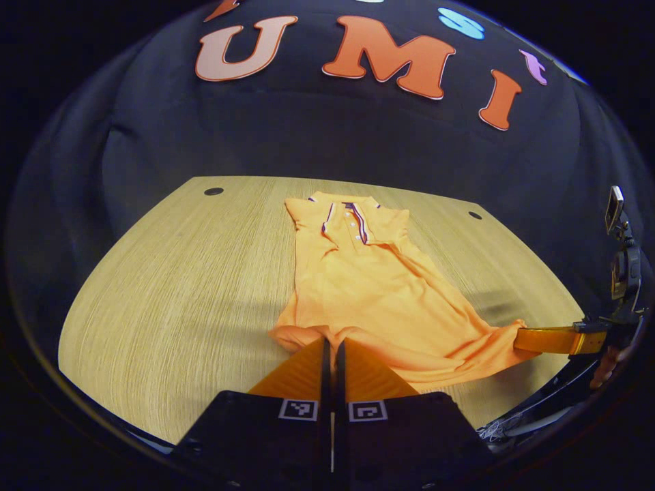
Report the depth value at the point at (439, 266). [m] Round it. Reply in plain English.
Along the camera's viewing axis, the point at (439, 266) is 0.37 m out.

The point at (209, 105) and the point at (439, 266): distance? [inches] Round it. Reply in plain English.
The distance separating the point at (209, 105) and the point at (439, 266) is roughly 31 in.

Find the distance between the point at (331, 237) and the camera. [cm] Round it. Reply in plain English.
The point at (331, 237) lies at roughly 39 cm from the camera.

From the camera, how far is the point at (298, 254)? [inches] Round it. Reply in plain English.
From the viewpoint of this photo, the point at (298, 254) is 14 in away.

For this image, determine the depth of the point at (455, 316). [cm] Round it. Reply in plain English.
The distance between the lens and the point at (455, 316) is 26 cm.

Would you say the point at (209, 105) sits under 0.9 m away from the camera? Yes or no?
yes

